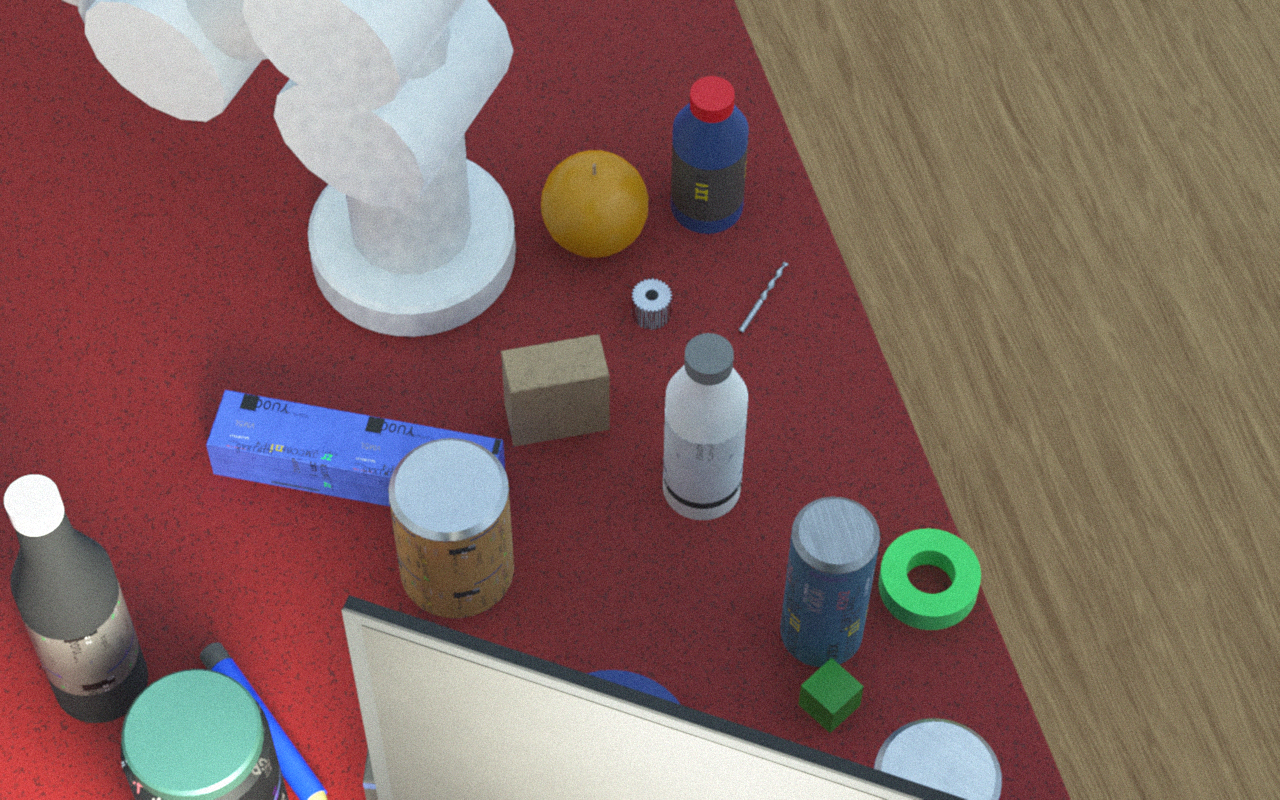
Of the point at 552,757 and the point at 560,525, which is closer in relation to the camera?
the point at 552,757

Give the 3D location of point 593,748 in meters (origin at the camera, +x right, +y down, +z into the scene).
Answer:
(-0.021, 0.157, 1.160)

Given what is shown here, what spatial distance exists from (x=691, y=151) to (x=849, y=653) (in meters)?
0.365

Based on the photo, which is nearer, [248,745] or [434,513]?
[248,745]

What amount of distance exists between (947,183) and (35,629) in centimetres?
169.0

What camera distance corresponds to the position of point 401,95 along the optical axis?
1.593 metres

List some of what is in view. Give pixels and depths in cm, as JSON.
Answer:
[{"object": "box", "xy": [556, 390], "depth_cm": 168.4}, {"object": "jar", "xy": [199, 741], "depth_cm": 146.4}]

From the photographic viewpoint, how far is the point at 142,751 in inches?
57.51

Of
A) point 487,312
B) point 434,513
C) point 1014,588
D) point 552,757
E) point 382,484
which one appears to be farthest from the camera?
point 1014,588

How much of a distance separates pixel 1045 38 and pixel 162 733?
1.928m

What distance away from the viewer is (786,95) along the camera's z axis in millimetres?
3071

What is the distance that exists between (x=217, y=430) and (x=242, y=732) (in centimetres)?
28.5

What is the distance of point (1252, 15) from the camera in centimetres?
314.4

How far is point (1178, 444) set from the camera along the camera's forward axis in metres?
2.815

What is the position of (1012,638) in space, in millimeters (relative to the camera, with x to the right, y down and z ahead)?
(389, 249, 2687)

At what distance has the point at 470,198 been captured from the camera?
180.0cm

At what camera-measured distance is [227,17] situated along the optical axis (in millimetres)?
1641

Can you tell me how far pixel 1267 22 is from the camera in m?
3.138
